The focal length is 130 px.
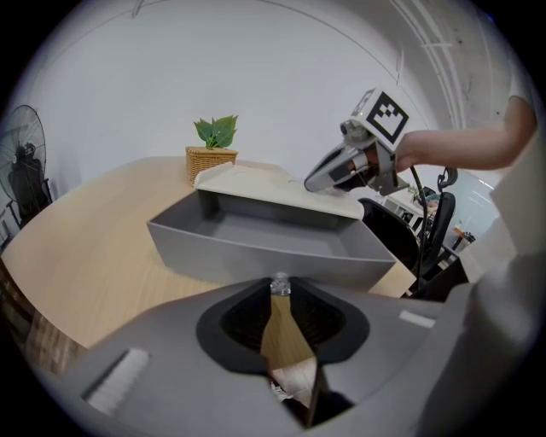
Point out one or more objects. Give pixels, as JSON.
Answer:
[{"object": "small clear knob", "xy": [281, 284]}]

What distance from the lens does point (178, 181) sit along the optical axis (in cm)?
33.3

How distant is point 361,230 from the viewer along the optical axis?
156 millimetres

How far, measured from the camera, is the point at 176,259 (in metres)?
0.109

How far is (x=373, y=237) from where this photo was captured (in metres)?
0.134

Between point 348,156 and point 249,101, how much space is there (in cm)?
89.2

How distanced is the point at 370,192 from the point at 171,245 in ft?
4.715

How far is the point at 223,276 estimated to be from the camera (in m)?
0.113

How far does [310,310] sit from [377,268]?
0.091 metres

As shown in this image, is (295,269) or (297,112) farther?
(297,112)

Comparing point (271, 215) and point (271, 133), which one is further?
point (271, 133)

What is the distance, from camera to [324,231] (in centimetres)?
22.1

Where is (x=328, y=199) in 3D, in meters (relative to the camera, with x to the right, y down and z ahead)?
(0.085, -0.029, 0.194)

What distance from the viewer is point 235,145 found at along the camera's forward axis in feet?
2.645

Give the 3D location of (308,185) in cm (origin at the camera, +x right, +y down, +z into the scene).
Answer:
(5.7, -5.4, 20.8)

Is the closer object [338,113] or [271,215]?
[271,215]

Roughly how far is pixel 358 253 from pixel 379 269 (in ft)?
0.139

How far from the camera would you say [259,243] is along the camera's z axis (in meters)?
0.165
